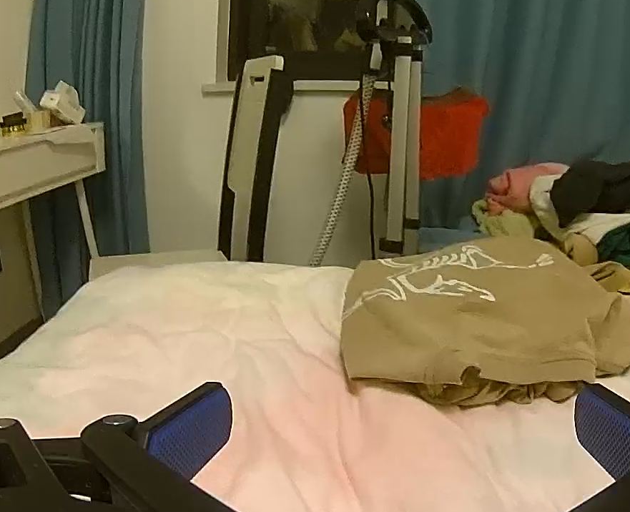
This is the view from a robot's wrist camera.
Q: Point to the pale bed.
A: <256, 334>
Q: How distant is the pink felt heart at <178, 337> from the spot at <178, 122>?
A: I don't see a pink felt heart.
